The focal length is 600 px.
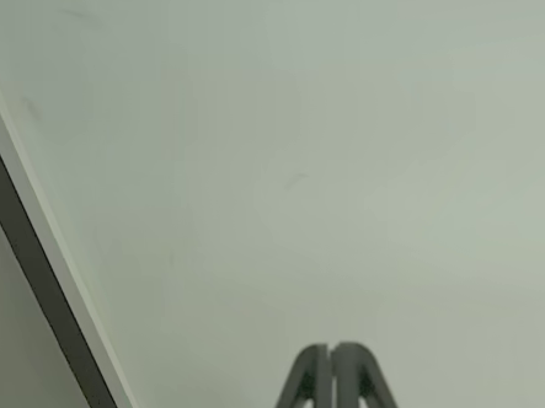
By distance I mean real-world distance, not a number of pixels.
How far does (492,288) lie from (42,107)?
0.547 m

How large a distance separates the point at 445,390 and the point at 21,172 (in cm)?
58.1

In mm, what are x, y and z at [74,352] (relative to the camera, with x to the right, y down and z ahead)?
(-269, 202, 811)

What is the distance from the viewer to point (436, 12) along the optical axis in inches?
23.67

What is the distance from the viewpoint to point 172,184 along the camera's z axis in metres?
0.709

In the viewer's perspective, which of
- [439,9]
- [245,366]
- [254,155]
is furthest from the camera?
[245,366]

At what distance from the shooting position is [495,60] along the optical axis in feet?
1.985

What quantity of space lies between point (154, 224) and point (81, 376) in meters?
0.267

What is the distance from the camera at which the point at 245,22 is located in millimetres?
635

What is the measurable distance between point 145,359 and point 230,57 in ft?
1.343

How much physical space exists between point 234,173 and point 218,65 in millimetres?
114

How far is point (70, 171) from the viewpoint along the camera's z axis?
2.375ft

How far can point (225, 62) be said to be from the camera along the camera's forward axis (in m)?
0.651

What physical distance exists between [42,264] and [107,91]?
0.784ft

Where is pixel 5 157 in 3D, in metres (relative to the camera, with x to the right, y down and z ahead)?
(-0.300, -0.049, 0.718)

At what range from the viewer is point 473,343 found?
711mm

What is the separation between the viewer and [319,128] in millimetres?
656

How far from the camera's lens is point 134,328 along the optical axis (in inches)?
31.00

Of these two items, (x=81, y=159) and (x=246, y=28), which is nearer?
(x=246, y=28)

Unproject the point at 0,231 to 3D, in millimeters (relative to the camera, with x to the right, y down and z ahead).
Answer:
(-332, 36, 761)

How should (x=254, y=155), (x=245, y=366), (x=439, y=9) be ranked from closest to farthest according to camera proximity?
(x=439, y=9) < (x=254, y=155) < (x=245, y=366)

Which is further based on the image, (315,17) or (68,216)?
(68,216)
